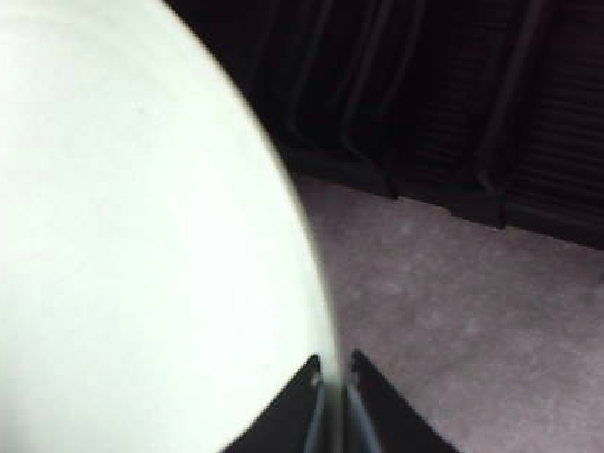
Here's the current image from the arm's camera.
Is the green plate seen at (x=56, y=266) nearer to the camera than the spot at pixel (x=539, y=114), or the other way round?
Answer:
the green plate seen at (x=56, y=266)
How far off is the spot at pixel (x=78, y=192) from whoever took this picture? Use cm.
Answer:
16.6 cm
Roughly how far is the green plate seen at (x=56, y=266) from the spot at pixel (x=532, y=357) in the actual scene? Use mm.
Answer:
187 mm
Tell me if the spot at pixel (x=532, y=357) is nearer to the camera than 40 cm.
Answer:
yes
